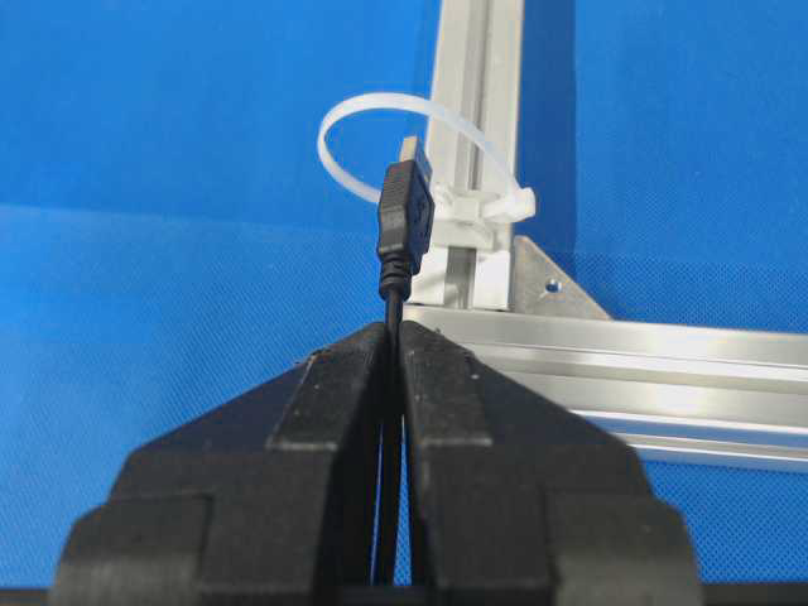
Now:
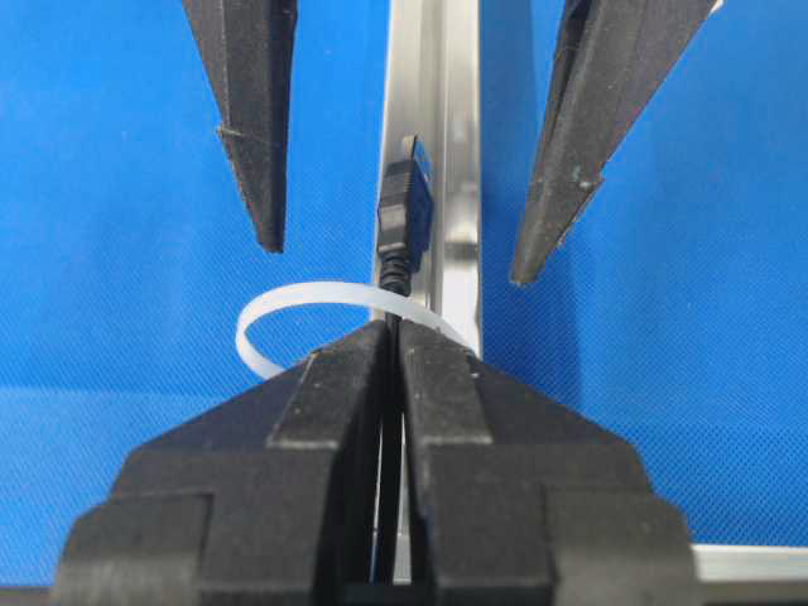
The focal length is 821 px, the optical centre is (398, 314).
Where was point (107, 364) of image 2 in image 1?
[205, 201]
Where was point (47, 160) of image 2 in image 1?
[156, 47]
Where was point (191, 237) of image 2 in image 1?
[275, 109]
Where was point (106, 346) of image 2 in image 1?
[204, 188]
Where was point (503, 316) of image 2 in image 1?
[535, 176]
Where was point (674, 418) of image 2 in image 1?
[676, 257]
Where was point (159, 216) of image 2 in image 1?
[249, 92]
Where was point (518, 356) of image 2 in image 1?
[546, 207]
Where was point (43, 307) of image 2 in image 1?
[153, 158]
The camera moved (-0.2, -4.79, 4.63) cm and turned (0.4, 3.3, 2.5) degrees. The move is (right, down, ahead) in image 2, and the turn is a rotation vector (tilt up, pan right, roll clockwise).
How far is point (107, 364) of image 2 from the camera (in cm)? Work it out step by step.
Same point in image 1: (205, 201)
Lens distortion: small
With the camera's turn undone = (205, 201) rotated by (-0.4, -3.3, -2.5) degrees = (150, 215)
Disparity in y = 215 - 364 = -149 px
Pixels from centre = 215 - 314 = -99 px
Depth = (focal length × move down - pixels from centre × move ahead) / disparity = (821 × (-4.79) - (-99) × 4.63) / (-149) = (-3932.59 - (-458.37)) / (-149) = -3474.22 / (-149) = 23.3 cm
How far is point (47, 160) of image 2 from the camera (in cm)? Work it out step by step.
Same point in image 1: (156, 47)
Lens distortion: small
With the camera's turn undone = (156, 47) rotated by (-0.4, -3.3, -2.5) degrees = (93, 60)
Disparity in y = 60 - 160 = -100 px
Pixels from centre = 60 - 314 = -254 px
Depth = (focal length × move down - pixels from centre × move ahead) / disparity = (821 × (-4.79) - (-254) × 4.63) / (-100) = (-3932.59 - (-1176.02)) / (-100) = -2756.57 / (-100) = 27.6 cm
